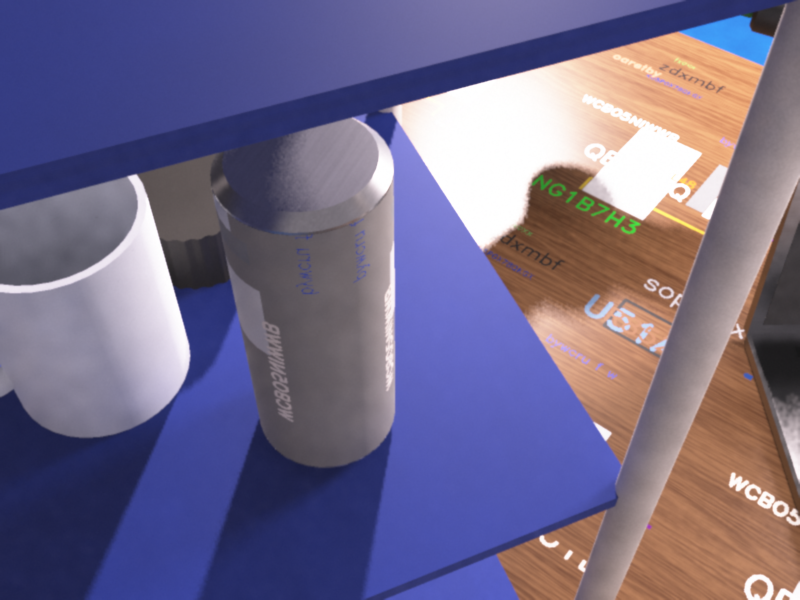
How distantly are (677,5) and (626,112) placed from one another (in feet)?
2.27

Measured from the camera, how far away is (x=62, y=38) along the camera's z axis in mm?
168

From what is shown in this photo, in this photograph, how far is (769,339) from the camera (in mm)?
660

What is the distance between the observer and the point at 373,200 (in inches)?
10.31

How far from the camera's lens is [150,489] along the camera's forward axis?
350 millimetres

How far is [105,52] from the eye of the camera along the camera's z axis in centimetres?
16.6

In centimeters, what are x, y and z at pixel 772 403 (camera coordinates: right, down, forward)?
(24.9, 6.9, 62.6)

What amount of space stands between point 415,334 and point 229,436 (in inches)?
3.49

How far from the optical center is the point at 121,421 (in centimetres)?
36.2

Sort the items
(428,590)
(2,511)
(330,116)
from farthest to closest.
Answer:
(428,590), (2,511), (330,116)

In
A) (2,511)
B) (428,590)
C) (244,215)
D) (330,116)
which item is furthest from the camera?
(428,590)

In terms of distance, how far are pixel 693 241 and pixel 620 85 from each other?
0.20 m

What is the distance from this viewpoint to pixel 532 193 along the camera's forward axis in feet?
2.54

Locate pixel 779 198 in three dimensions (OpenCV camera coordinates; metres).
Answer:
(0.091, -0.024, 0.225)

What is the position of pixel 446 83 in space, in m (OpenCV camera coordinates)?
(0.008, -0.039, 0.168)

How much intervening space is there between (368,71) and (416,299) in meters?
0.25

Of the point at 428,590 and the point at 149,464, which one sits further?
the point at 428,590

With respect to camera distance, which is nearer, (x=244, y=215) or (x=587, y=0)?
(x=587, y=0)

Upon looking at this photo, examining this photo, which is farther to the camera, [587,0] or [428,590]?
[428,590]

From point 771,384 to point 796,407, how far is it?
0.072 feet

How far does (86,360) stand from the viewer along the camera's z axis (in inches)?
12.97

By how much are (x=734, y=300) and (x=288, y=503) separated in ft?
0.58

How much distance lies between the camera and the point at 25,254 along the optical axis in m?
0.37
